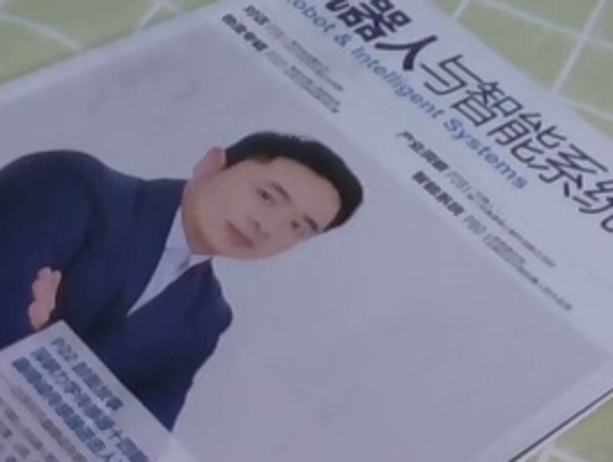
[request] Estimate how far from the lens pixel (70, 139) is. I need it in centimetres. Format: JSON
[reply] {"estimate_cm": 46.3}
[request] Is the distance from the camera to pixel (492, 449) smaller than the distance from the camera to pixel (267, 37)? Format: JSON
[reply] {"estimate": true}
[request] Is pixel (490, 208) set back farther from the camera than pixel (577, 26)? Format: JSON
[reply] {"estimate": false}
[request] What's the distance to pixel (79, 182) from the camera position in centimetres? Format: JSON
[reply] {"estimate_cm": 45.0}
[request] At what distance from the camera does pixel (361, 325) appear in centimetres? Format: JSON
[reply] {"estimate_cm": 42.8}
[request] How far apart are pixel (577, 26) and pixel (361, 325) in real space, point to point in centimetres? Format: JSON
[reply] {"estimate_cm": 19.0}
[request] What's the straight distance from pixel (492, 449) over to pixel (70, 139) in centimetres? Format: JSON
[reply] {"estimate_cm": 17.3}
